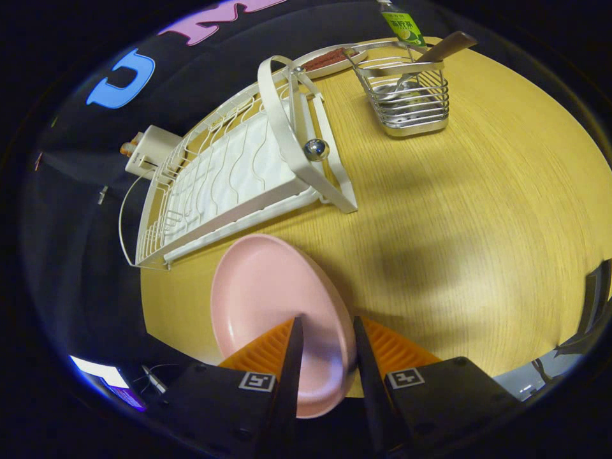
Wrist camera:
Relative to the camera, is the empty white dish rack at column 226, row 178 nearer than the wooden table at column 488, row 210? no
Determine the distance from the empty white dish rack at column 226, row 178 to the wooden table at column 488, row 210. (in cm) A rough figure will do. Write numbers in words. thirty-four centimetres
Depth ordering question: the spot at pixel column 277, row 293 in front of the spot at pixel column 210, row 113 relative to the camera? yes
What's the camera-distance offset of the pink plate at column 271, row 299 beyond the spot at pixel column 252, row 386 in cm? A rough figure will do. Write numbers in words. thirteen centimetres
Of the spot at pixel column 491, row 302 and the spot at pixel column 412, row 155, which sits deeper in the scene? the spot at pixel column 412, row 155
